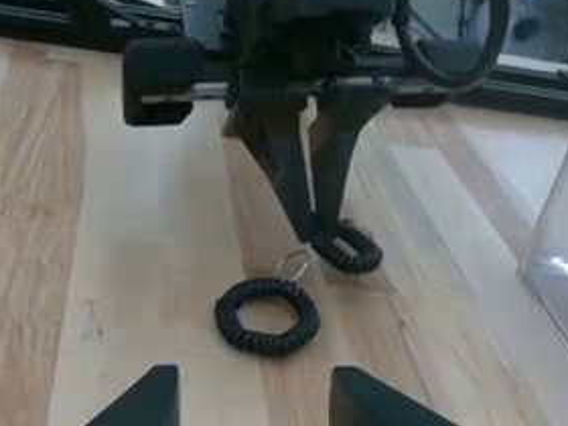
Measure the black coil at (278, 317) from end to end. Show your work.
Physical span ≈ 4.9 cm
Endpoints: (216, 317), (319, 317)
Span in pixels = 319 - 216 = 103 px
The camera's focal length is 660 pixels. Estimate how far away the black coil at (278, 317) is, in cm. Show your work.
Depth = focal length × physical span / span in pixels = 660 × 4.9 / 103 = 31.4 cm
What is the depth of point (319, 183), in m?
0.339
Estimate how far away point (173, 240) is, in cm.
35.3
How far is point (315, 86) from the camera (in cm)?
32.3
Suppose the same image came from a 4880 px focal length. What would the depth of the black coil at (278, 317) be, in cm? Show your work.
Depth = focal length × physical span / span in pixels = 4880 × 4.9 / 103 = 232.2 cm
